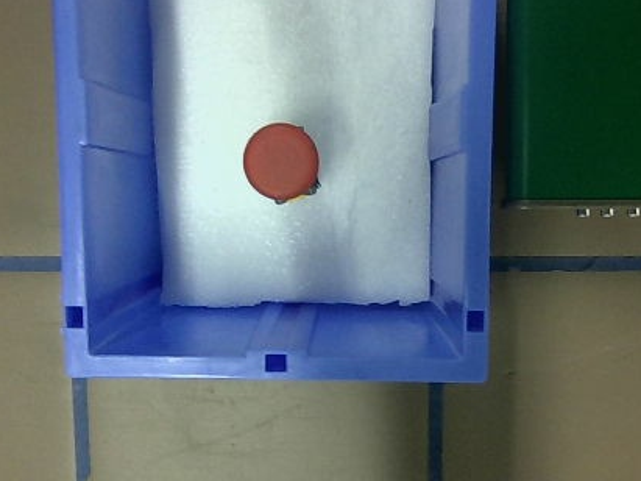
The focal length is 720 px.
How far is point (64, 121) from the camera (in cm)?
32.8
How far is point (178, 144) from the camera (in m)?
0.433
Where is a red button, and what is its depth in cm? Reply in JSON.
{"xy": [279, 155], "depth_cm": 35.8}
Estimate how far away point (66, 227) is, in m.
0.333
